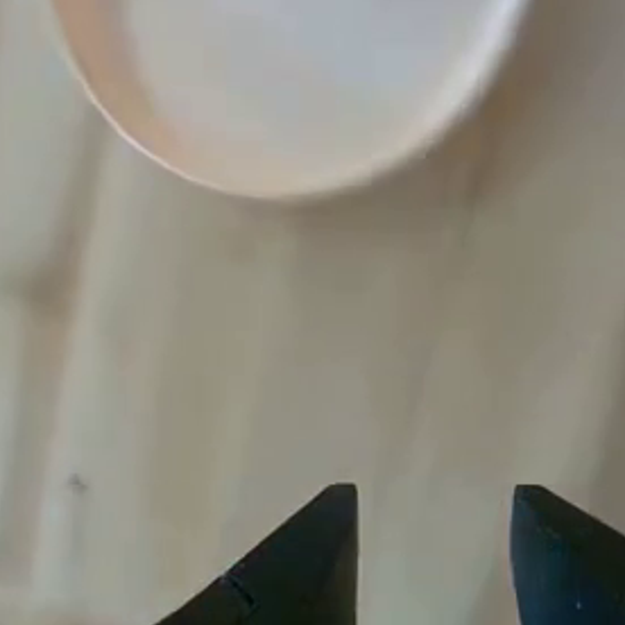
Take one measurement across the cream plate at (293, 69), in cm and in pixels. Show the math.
Physical size: about 15.6 cm
Edge pixels: (89, 89), (483, 89)
Size in the image = 483 - 89 = 394 px
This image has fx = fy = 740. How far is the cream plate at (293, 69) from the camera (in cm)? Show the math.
Distance from the camera = focal length * physical size / size in the image = 740 * 15.6 / 394 = 29.3 cm
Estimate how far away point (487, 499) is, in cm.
31.3
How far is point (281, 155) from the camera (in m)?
0.30
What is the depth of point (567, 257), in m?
0.29
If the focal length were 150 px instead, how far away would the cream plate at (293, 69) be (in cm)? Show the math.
Distance from the camera = focal length * physical size / size in the image = 150 * 15.6 / 394 = 5.9 cm
